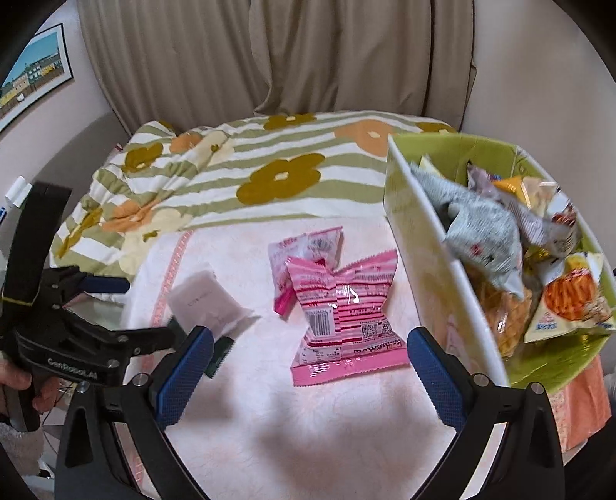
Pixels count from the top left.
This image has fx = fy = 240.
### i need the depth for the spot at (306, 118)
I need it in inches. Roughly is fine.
About 40 in.

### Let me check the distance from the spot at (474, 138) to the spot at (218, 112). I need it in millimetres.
About 1395 mm.

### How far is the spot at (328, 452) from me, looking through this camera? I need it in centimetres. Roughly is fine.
About 17 cm.

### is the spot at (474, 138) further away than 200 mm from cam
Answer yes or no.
Yes.

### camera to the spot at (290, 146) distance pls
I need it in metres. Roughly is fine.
About 0.82 m.

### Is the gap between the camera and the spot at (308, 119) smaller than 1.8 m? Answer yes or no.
Yes.

